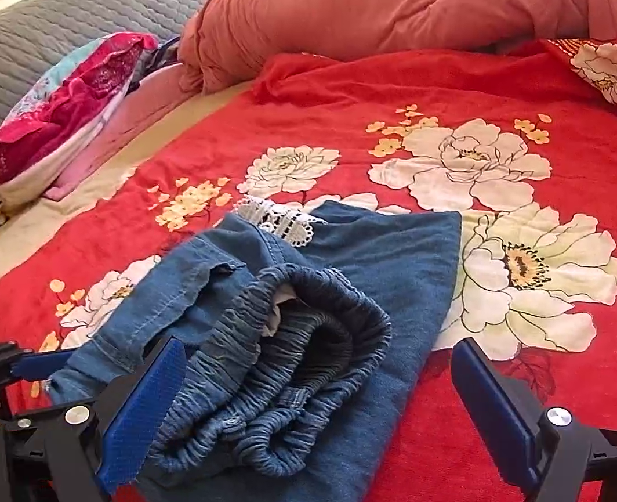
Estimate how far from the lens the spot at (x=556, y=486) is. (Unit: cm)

4.4 centimeters from the camera.

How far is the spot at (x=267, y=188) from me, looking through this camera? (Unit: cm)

It's 35.9 centimeters away.

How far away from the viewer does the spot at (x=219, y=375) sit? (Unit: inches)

I'd estimate 5.3 inches.

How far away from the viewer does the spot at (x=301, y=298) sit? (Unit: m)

I'd estimate 0.152 meters.

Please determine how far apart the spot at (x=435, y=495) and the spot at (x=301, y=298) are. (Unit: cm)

10.5 centimeters

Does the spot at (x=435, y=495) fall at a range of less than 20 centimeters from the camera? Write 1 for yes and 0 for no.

1

